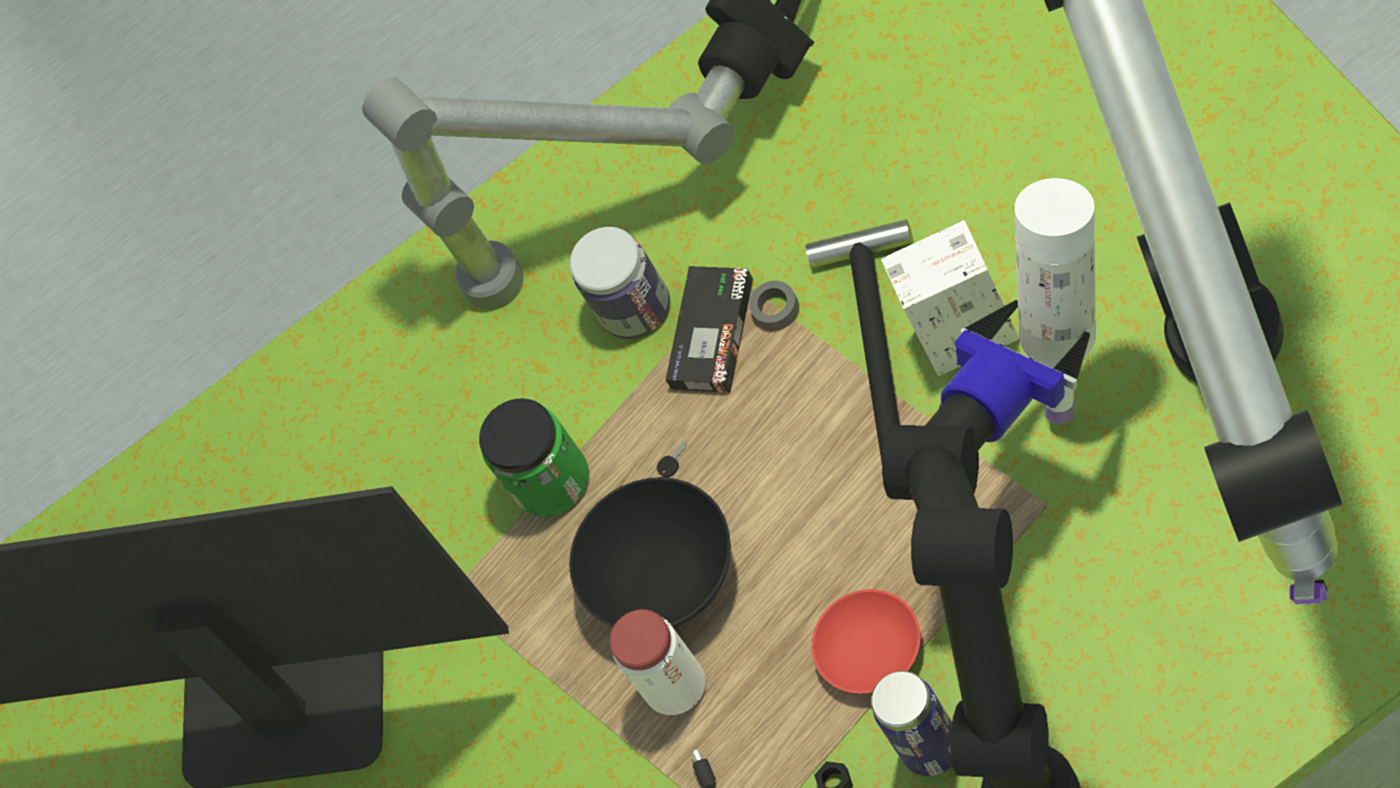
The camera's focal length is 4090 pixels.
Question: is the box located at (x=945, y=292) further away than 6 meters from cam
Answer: No.

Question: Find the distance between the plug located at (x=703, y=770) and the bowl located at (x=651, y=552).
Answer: 0.26 meters.

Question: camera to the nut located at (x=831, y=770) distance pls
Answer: 4.06 meters.

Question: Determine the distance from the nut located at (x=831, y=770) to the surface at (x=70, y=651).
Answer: 0.78 meters.

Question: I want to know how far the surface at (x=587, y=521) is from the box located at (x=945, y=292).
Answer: 0.44 meters.

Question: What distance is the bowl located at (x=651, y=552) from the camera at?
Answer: 4.23 meters.

